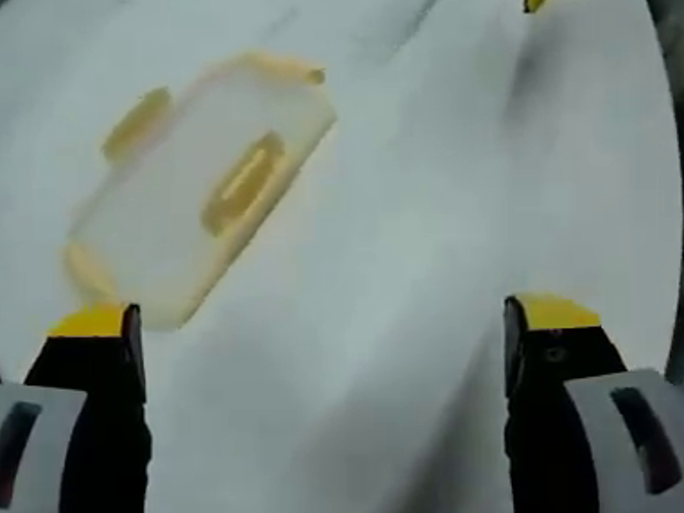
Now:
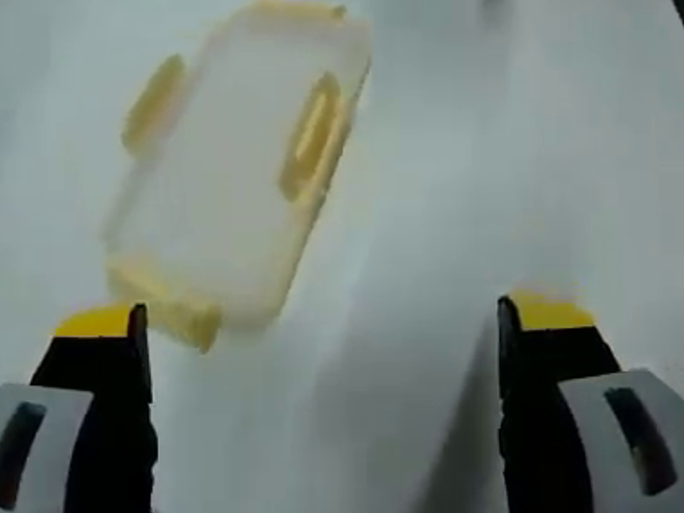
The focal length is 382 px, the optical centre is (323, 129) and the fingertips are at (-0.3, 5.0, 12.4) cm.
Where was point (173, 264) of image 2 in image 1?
[119, 265]
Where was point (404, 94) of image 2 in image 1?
[368, 151]
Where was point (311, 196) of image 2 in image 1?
[236, 233]
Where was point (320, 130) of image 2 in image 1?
[254, 178]
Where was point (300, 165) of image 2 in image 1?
[228, 206]
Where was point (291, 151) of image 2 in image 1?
[218, 193]
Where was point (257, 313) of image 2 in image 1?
[166, 319]
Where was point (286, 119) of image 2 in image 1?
[227, 164]
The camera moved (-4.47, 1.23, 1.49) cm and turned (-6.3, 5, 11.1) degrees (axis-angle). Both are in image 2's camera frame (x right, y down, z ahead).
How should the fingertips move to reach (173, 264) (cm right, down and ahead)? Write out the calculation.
In image 1: (119, 265)
Lens distortion: too large to triangulate
Estimated depth ≈ 16.8 cm
Right of the camera ≈ -7.4 cm
Down from the camera ≈ 6.6 cm
From the fingertips = (right, down, depth) − fingertips = (-7.4, 6.6, 16.8) − (-0.3, 5.0, 12.4) = (-7.1, 1.6, 4.4) cm
Between the fingers? no
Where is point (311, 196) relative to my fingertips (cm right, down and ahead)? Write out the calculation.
In image 1: (236, 233)
Lens distortion: small
With the camera's turn undone = (236, 233) rotated by (6.3, -5, -11.1) degrees = (221, 209)
Shift in x = 221 − 311 = -90 px
Pixels from centre = 221 − 323 = -102 px
Depth = (focal length × move right − pixels from centre × move ahead) / shift = (382 × (-4.47) − (-102) × 1.49) / (-90) = (-1707.54 − (-151.98)) / (-90) = -1555.56 / (-90) = 17.3 cm
Right of the camera = (x − centre x) × depth / focal length = (311 − 323) × 17.3 / 382 = -0.5 cm
Down from the camera = (y − centre y) × depth / focal length = (196 − 129) × 17.3 / 382 = 3.0 cm
From the fingertips = (right, down, depth) − fingertips = (-0.5, 3.0, 17.3) − (-0.3, 5.0, 12.4) = (-0.2, -2.0, 4.9) cm
Between the fingers? no
